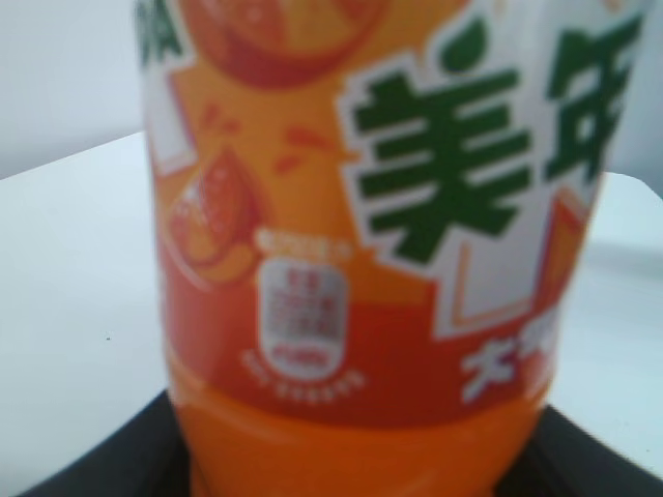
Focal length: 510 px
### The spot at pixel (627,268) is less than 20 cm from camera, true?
no

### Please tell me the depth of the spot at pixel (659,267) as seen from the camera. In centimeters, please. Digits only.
33

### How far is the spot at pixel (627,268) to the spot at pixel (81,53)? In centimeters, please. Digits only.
57

